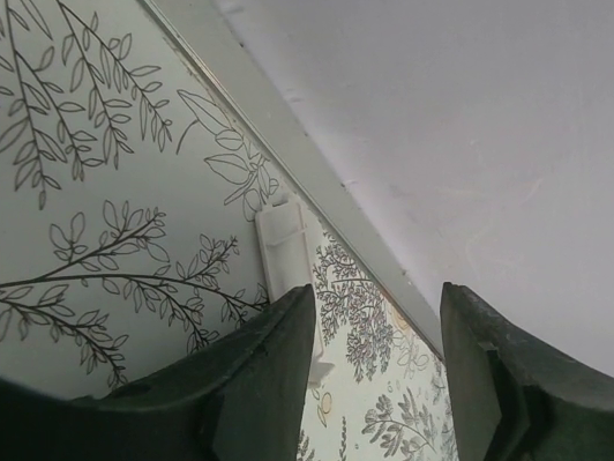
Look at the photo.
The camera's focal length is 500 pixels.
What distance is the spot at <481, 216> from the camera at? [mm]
216mm

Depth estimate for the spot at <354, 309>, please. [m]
0.20m

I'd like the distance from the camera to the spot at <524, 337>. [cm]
10cm

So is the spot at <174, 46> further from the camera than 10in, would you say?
no

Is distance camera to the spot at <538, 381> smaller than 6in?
yes

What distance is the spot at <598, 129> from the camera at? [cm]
15cm

